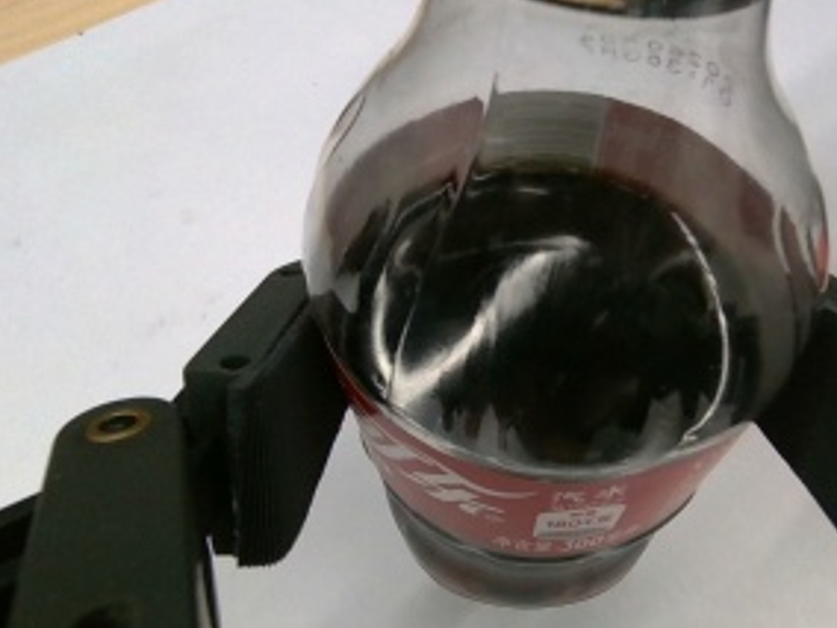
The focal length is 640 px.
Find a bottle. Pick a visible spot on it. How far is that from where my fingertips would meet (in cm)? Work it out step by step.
Where the fingertips would meet: pixel (555, 303), depth ≈ 11.2 cm
Bottle: pixel (564, 255), depth ≈ 6.7 cm
Forward = object depth - fingertip depth = 6.7 - 11.2 = -4.5 cm
Right of the fingertips ≈ -0.3 cm
Down from the fingertips ≈ -0.6 cm
Distance = sqrt(forward^2 + right^2 + down^2) = sqrt((-4.5)^2 + (-0.3)^2 + (-0.6)^2) = 4.5 cm
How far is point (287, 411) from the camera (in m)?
0.081
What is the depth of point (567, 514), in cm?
7.9
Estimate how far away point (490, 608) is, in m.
0.186
